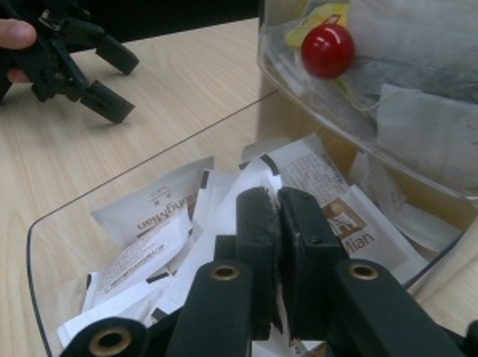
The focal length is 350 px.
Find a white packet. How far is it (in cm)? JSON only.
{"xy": [137, 212], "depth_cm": 18.1}
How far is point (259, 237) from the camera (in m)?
0.080
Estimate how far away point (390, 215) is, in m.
0.165
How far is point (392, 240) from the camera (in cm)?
15.8
